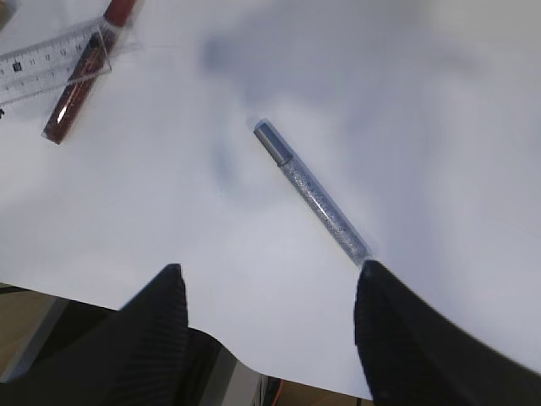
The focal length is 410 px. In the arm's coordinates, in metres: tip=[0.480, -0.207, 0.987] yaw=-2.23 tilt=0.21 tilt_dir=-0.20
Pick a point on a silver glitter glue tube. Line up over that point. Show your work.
Silver glitter glue tube: at (296, 171)
Spot straight below the gripper: (286, 162)
Error right in the image ≈ 0.006 m
Error up in the image ≈ -0.007 m
Image right, in the arm's axes = (cos(yaw), sin(yaw)) = (cos(-2.23), sin(-2.23)) = (-0.612, -0.790)
Image up, in the arm's axes = (-sin(yaw), cos(yaw)) = (0.790, -0.612)
Move = error right × image right + error up × image up = 0.006 × (-0.612, -0.790) + (-0.007) × (0.790, -0.612) = (-0.009, 0.000) m
New position = tip + move = (0.480, -0.207) + (-0.009, 0.000) = (0.471, -0.207) m
Distance to move = √((-0.009)² + 0.000²) = 0.009 m
Lined up already (within 0.02 m)? 0.009 < 0.02, so yes
